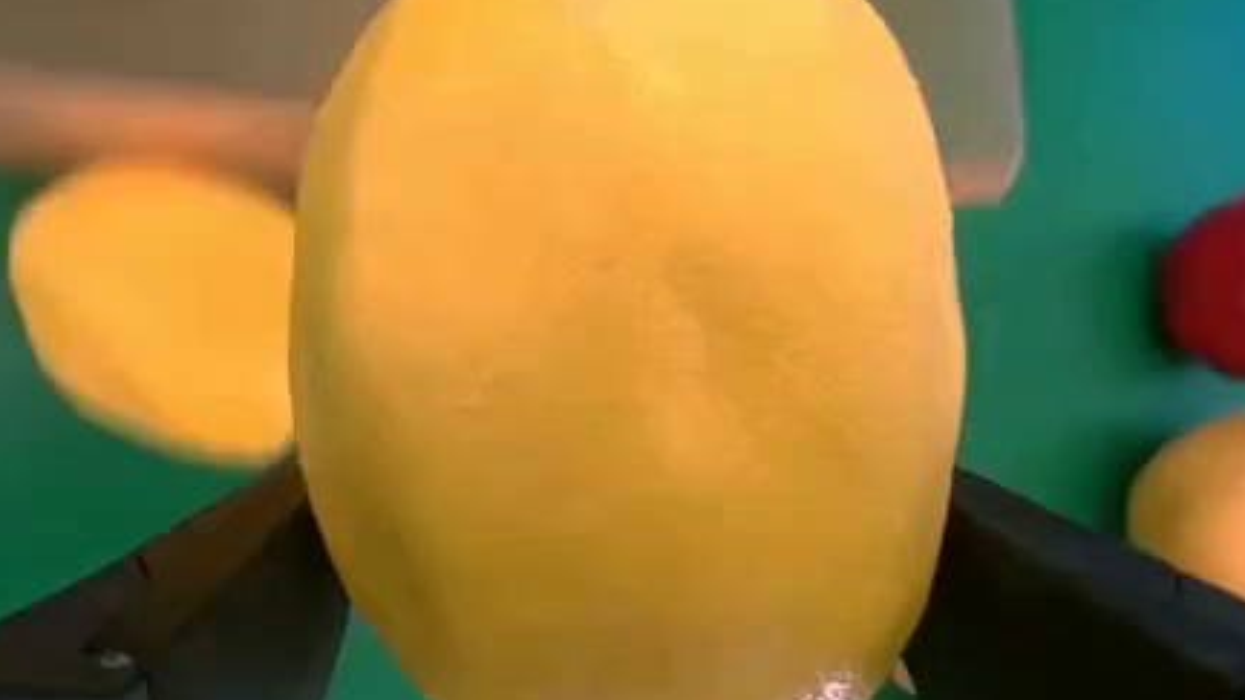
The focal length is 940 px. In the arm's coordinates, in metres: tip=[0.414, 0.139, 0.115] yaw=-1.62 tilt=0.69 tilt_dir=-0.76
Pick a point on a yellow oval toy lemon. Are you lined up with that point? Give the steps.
Yellow oval toy lemon: at (635, 344)
Spot straight below the gripper: (587, 485)
Error right in the image: about -0.018 m, after correcting for the viewing angle (in raw pixels, the point is right of the landing spot)
Error up in the image: about 0.011 m
Image right, in the arm's axes = (cos(yaw), sin(yaw)) = (cos(-1.62), sin(-1.62)) = (-0.049, -0.999)
Image up, in the arm's axes = (-sin(yaw), cos(yaw)) = (0.999, -0.049)
Move = error right * image right + error up * image up = -0.018 * (-0.049, -0.999) + 0.011 * (0.999, -0.049) = (0.012, 0.017) m
New position = tip + move = (0.414, 0.139) + (0.012, 0.017) = (0.426, 0.156) m
Length of the move = sqrt(0.012^2 + 0.017^2) = 0.021 m
Lined up (within 0.02 m)? 0.021 >= 0.02, so no
